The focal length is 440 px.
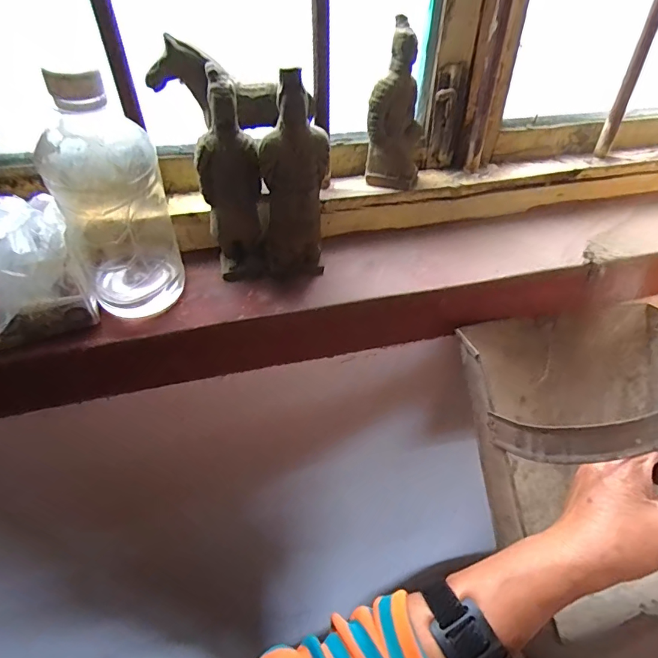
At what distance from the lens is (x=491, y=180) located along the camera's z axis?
43.1 centimetres

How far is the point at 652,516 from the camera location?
11.43 inches

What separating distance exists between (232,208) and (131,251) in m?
0.084

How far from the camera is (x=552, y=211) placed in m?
0.471

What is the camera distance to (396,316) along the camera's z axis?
1.302 feet

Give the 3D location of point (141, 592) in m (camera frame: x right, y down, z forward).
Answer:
(-0.281, 0.397, 0.655)

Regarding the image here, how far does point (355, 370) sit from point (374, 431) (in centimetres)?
12.7

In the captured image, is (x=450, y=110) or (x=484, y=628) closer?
(x=484, y=628)

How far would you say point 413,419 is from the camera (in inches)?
20.29

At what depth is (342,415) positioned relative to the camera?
48.3cm

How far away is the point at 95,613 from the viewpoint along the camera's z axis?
2.151ft

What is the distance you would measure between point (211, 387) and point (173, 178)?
19.1 cm

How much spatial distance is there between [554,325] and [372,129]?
262 millimetres

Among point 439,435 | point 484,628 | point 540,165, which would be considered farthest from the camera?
point 439,435

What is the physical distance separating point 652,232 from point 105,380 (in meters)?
0.549

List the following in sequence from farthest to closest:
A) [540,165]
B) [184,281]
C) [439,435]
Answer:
1. [439,435]
2. [540,165]
3. [184,281]

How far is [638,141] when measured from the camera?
0.489 m

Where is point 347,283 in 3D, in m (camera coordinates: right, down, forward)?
(0.016, -0.040, 0.385)

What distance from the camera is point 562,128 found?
1.486ft

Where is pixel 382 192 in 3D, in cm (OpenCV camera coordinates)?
(5.1, -13.0, 41.5)

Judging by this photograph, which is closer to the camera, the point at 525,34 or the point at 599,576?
the point at 599,576

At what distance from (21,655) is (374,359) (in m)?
0.729

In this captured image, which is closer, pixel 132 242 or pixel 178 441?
pixel 132 242
